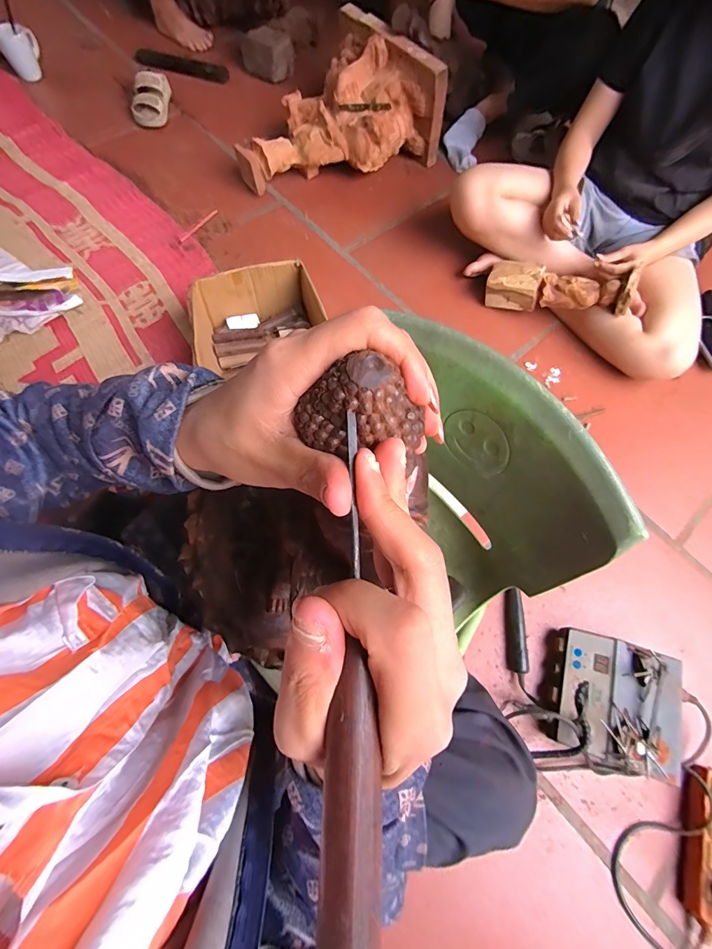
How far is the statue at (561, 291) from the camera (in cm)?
89.8
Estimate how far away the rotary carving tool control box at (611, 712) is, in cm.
62.9
